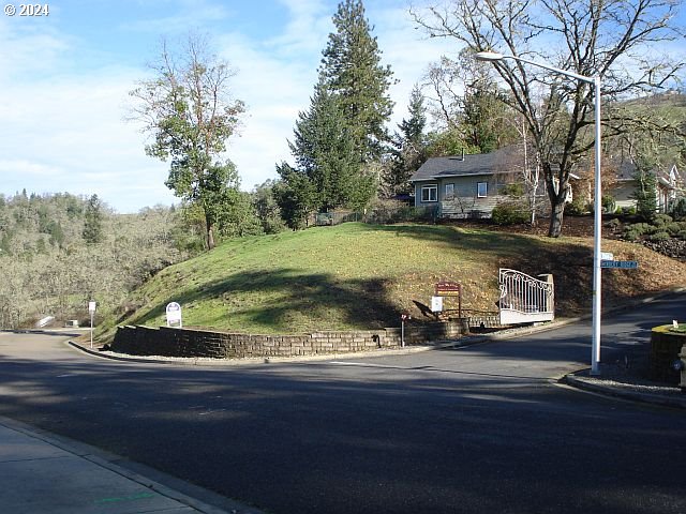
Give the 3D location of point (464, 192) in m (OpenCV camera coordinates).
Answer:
(10.42, -5.56, 61.69)

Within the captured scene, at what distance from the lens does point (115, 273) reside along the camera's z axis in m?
78.3

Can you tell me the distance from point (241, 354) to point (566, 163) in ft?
77.1

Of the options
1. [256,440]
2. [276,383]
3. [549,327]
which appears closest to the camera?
[256,440]

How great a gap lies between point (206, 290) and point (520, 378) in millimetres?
22431

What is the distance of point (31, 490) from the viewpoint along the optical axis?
6.80m

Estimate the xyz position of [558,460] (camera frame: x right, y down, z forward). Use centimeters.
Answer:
(233, 221, 778)

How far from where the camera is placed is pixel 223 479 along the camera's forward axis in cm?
740

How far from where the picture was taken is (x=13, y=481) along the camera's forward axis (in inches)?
281

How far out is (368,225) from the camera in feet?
156

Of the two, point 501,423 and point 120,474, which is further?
point 501,423

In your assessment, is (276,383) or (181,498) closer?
(181,498)

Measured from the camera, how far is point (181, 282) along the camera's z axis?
1716 inches

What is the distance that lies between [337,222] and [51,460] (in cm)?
4962

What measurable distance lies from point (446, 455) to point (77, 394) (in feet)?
29.5

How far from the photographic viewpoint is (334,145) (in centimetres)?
6388

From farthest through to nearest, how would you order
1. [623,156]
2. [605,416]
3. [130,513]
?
[623,156] > [605,416] > [130,513]

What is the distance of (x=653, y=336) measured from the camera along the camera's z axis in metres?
14.9

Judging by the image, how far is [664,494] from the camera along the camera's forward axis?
6.57 m

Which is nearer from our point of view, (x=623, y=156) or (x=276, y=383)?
(x=276, y=383)

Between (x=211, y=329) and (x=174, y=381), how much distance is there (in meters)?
11.5

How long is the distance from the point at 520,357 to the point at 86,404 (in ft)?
40.2

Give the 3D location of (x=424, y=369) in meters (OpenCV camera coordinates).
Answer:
(2.15, 2.96, 18.88)
